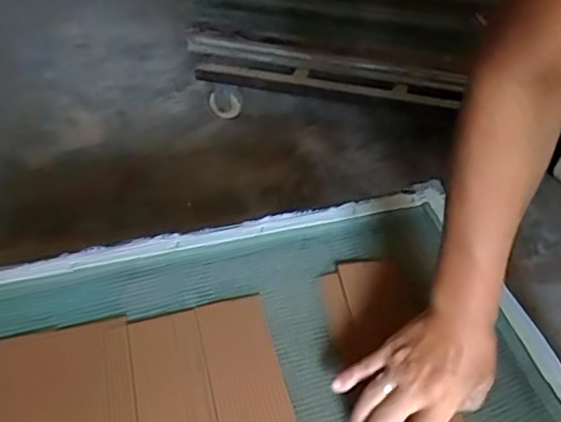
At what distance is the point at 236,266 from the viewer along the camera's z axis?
2.098 ft

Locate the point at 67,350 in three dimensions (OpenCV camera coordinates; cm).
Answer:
(-20.4, 13.3, 55.0)

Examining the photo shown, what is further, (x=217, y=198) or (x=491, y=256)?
(x=217, y=198)

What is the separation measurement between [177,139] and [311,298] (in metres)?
1.15

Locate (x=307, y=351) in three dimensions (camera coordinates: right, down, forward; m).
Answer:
(0.027, 0.139, 0.572)

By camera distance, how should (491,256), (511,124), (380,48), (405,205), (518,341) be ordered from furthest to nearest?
(380,48) → (405,205) → (518,341) → (491,256) → (511,124)

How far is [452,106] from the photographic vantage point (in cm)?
151.1

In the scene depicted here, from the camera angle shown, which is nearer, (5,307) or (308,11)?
(5,307)

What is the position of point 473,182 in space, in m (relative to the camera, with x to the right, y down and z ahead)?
(0.144, -0.021, 0.428)

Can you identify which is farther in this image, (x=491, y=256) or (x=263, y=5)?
(x=263, y=5)

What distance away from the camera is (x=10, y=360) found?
52.7 cm

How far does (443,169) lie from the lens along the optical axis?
1.57 metres

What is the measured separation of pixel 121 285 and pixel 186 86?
137.7cm

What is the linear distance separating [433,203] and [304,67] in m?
0.92

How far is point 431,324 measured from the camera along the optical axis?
48.7 cm

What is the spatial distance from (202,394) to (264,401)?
6.2cm

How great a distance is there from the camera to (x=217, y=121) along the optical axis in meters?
1.72

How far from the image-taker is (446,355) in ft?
1.57

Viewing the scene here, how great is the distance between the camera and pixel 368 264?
642mm

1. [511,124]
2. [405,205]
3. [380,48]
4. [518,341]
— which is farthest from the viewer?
[380,48]

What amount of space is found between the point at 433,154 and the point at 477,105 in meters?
1.23

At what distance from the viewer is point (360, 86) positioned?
1.55 metres

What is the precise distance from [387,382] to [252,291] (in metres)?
0.18
